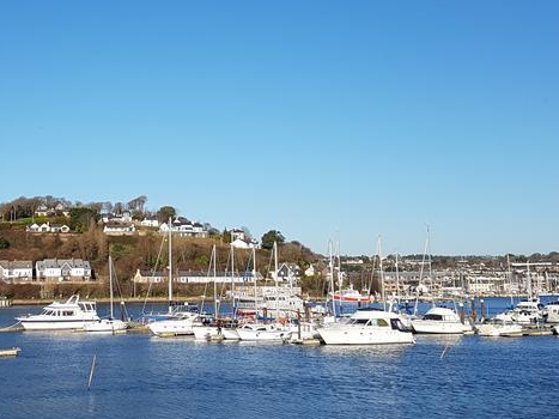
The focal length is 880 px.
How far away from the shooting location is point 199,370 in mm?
59829

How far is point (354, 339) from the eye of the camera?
7720 centimetres

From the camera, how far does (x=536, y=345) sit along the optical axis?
81922 millimetres

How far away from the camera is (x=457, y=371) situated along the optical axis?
60803 mm

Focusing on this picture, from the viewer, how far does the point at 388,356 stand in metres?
69.9

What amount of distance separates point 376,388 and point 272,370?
32.5ft

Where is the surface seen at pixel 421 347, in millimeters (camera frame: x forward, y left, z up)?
(77244, -11528, -11435)

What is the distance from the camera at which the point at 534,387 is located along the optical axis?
53.6 meters

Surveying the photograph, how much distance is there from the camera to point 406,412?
144ft

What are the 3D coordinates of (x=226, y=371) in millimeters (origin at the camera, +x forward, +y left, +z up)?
(59406, 3604, -10709)

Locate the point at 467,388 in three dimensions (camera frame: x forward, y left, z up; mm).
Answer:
(52684, -10292, -9979)

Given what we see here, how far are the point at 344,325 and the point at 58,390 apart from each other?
1339 inches

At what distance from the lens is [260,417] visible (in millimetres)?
41594

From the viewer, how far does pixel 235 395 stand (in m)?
48.4

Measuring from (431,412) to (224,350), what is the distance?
33540 millimetres

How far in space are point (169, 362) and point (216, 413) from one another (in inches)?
902

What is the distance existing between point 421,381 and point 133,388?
1732 cm

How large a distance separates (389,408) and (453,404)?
381 centimetres
